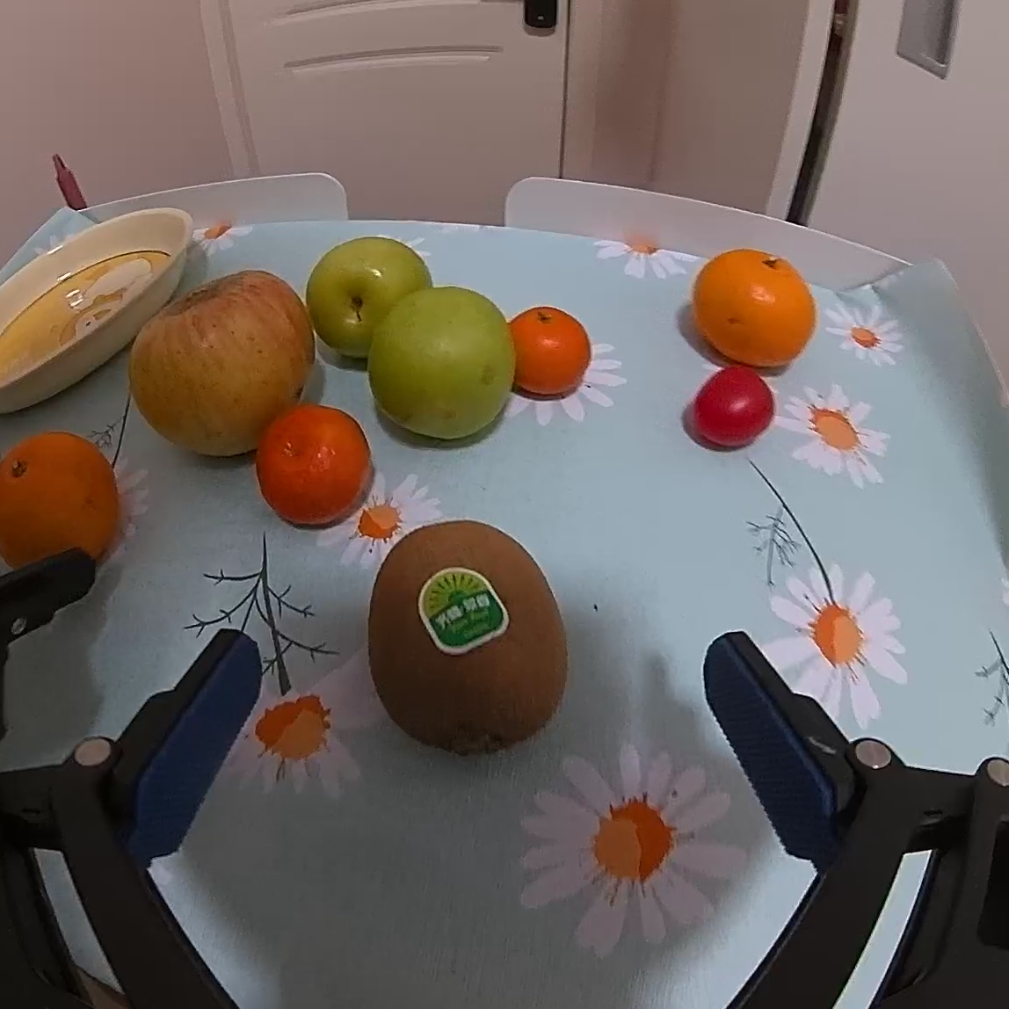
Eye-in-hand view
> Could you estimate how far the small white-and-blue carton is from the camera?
The camera can't see the small white-and-blue carton from here.
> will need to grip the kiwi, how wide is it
4.7 centimetres
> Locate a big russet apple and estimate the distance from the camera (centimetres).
(220, 361), 15.5 centimetres
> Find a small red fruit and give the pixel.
(732, 404)
